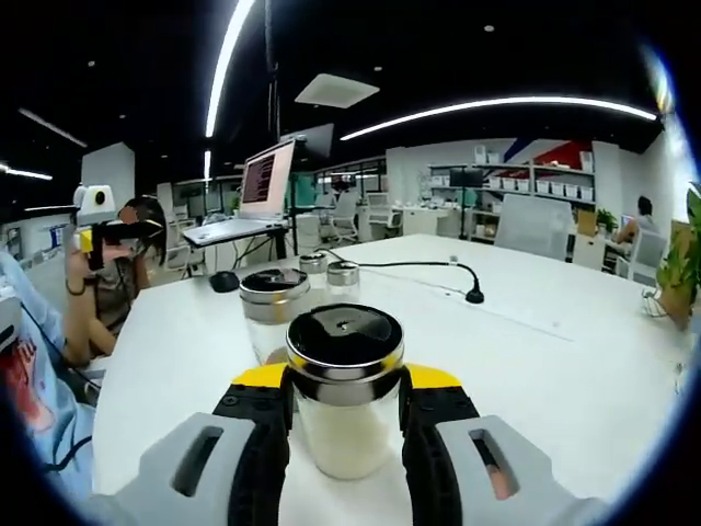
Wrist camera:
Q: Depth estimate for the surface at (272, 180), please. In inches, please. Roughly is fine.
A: 25
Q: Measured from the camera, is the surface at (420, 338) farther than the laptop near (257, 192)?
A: No.
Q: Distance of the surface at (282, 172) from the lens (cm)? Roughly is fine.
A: 61
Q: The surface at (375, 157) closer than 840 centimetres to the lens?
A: Yes.
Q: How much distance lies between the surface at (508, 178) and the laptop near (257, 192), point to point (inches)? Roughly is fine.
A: 196
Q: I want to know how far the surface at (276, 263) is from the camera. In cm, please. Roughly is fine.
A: 67
